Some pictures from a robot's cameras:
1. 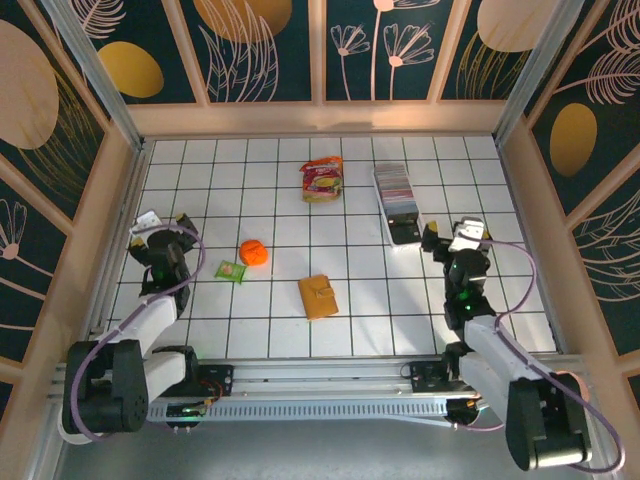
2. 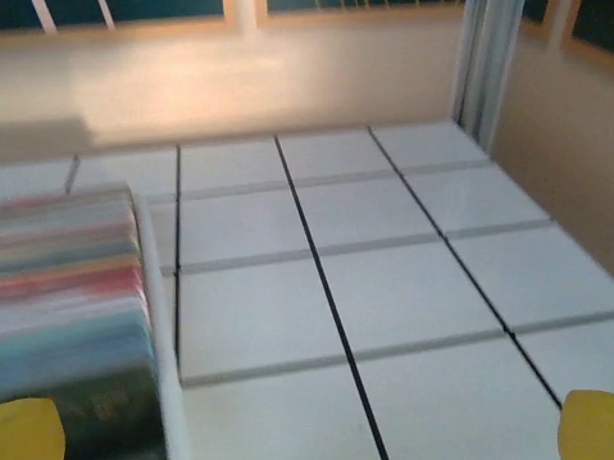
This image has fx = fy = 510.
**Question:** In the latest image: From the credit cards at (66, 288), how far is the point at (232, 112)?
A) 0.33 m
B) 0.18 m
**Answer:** A

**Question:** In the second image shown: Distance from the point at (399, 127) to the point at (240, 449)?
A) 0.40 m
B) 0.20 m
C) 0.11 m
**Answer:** A

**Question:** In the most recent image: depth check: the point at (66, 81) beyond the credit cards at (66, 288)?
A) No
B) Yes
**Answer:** B

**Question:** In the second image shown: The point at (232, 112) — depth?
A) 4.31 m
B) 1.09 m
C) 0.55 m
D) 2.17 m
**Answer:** C

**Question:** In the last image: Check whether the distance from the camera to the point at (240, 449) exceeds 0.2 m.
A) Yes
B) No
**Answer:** A

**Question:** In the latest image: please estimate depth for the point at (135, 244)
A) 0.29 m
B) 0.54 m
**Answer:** A

